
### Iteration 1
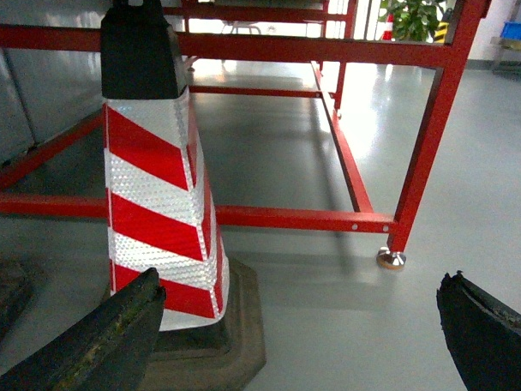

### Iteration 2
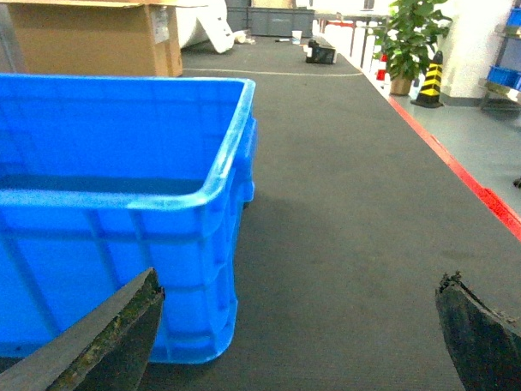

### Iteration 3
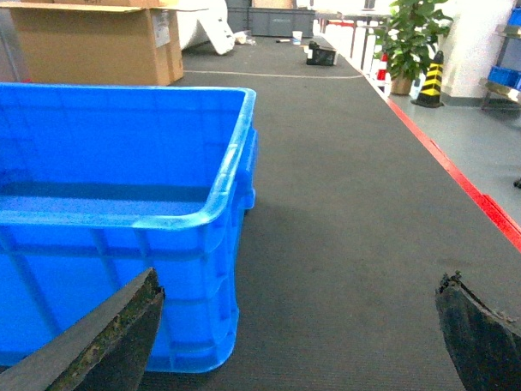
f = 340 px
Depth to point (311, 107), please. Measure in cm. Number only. 103.6
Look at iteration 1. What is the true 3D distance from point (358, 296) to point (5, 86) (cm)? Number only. 133.9
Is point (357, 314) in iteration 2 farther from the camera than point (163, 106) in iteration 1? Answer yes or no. No
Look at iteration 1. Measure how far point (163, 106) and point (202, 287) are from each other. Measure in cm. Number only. 31.1
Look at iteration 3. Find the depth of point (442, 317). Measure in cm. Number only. 9.7
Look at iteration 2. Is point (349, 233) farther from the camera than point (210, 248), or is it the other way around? point (349, 233)
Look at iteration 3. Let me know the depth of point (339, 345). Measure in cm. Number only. 32.3
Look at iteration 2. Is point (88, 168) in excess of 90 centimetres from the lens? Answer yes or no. No
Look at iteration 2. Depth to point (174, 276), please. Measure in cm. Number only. 23.8
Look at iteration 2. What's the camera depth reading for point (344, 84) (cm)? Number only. 126.8
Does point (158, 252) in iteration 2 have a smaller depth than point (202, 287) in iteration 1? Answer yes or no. Yes
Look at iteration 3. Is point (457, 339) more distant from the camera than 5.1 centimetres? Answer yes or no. Yes
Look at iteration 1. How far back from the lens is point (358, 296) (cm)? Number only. 84.2
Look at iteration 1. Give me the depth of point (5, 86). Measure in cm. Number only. 121.2
